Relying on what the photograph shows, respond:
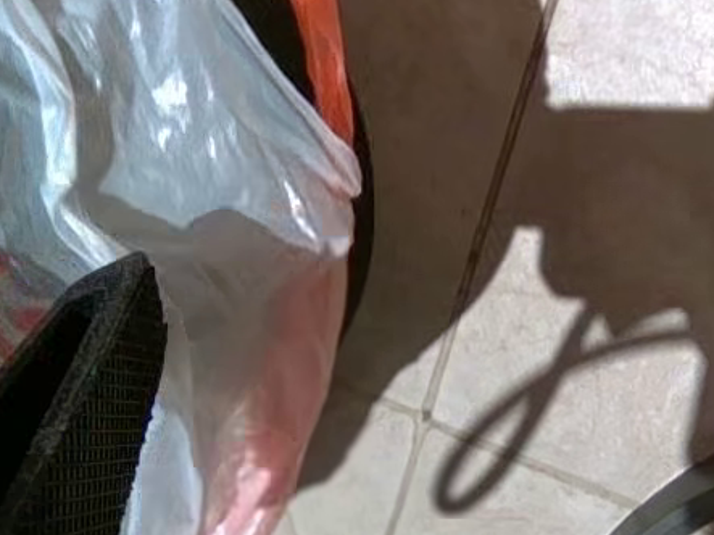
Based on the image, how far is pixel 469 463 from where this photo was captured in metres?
0.342

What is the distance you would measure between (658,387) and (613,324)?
24 mm

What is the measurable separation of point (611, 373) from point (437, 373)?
0.189 ft

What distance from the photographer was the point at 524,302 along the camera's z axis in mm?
320

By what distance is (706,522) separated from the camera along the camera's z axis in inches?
12.00

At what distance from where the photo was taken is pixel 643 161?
29.4 cm

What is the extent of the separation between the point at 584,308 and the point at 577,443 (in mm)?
46

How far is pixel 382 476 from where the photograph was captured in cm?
35.7

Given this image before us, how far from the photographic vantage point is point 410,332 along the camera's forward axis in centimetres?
33.8

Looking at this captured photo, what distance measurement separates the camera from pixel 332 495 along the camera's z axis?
1.203 ft

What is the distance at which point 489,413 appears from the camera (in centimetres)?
33.4

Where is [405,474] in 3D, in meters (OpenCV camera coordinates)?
(0.017, 0.071, 0.353)

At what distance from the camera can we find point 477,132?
0.311 m

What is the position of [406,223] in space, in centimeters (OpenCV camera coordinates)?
(1.6, -1.4, 32.9)

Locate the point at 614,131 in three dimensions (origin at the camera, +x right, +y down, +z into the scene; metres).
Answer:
(0.075, -0.039, 0.296)

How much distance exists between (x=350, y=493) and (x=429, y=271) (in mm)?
89
